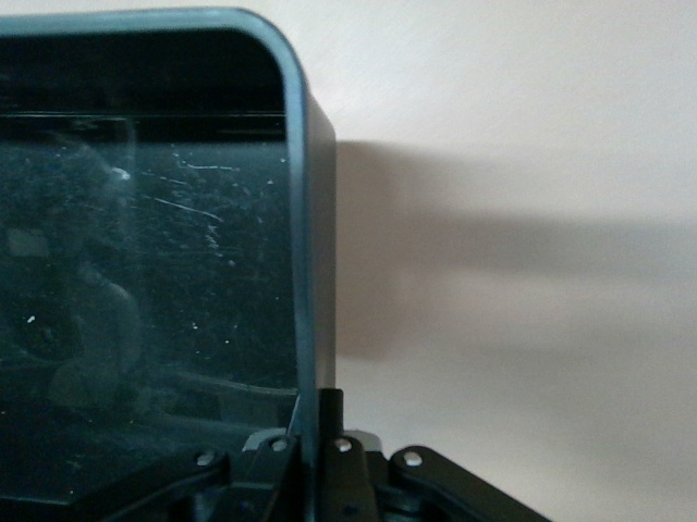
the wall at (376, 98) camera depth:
22.5 cm
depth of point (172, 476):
10.3 cm
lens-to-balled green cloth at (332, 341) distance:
not found
